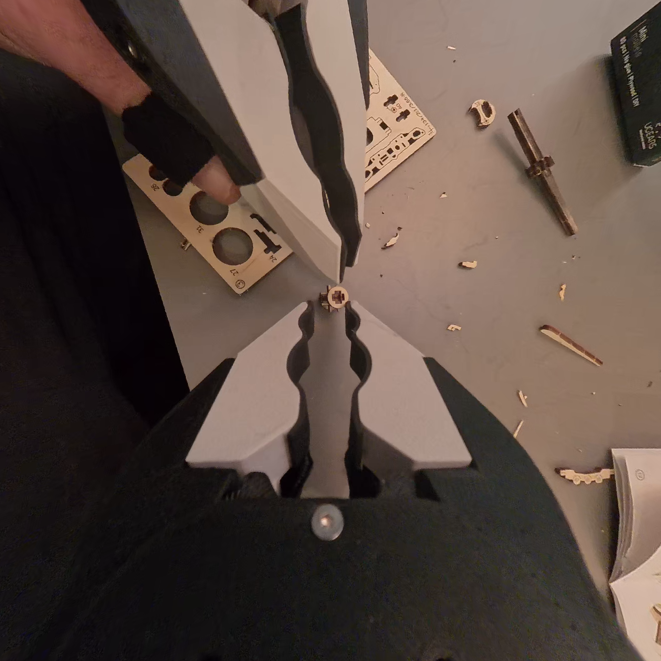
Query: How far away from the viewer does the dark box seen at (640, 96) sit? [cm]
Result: 19cm
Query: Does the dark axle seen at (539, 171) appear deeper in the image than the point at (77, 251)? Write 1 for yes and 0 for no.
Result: 1
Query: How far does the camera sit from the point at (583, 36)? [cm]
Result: 21cm
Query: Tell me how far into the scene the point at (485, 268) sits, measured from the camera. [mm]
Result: 185mm
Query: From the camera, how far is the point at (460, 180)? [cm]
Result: 19cm
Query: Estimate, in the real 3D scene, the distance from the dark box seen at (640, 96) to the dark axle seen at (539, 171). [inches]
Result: 4in
